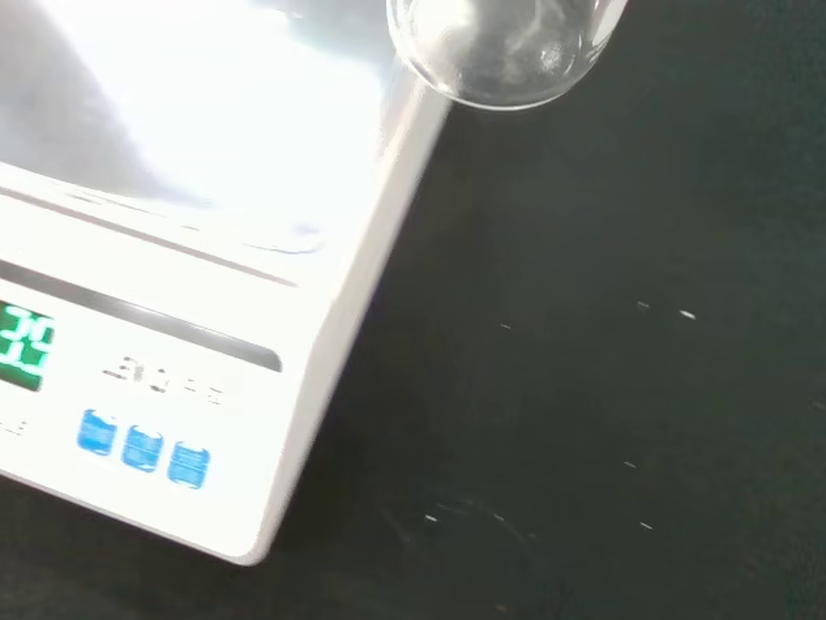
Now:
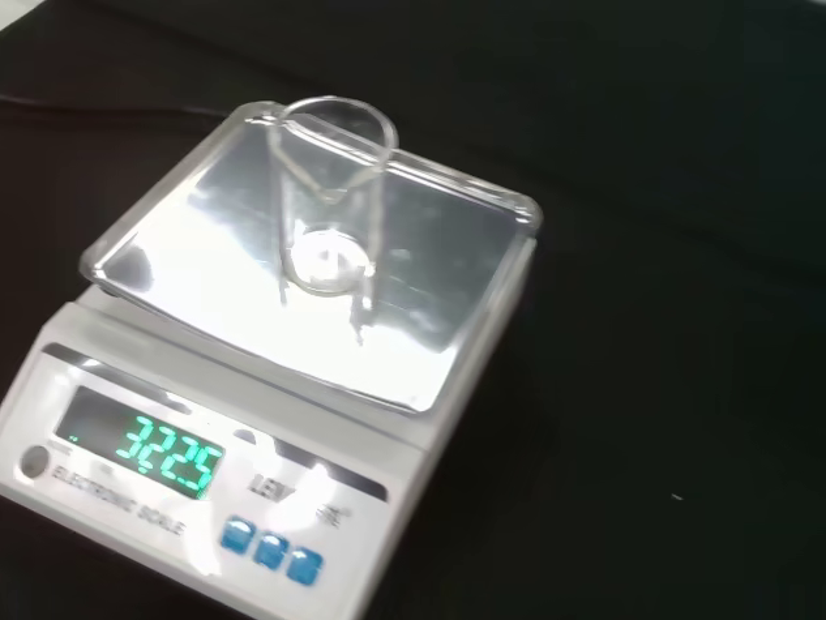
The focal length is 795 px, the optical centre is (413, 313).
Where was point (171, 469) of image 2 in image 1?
[2, 350]
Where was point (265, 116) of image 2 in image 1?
out of view
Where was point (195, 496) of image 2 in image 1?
[35, 386]
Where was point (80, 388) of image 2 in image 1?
out of view
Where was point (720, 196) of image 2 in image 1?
out of view
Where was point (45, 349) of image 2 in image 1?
out of view
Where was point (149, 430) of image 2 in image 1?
out of view
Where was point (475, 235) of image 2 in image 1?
out of view
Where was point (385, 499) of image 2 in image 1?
[278, 367]
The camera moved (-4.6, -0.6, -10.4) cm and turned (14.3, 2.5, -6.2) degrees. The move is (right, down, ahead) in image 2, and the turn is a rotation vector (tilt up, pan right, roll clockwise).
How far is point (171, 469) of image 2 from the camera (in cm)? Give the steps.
Match in image 1: (2, 350)
Lens distortion: small
Without the rotation = (2, 350) rotated by (-14.3, -2.5, 6.2) degrees = (-72, 508)
Parallax in x = -72 - 171 = -243 px
Pixels from centre = -72 - 413 = -485 px
Depth = (focal length × move right - pixels from centre × move ahead) / parallax = (795 × (-4.6) - (-485) × (-10.4)) / (-243) = (-3657 - 5044) / (-243) = -8701 / (-243) = 35.8 cm
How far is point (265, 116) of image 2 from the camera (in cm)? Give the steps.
Match in image 1: out of view, so can't triangulate
Estimated depth ≈ 44.3 cm
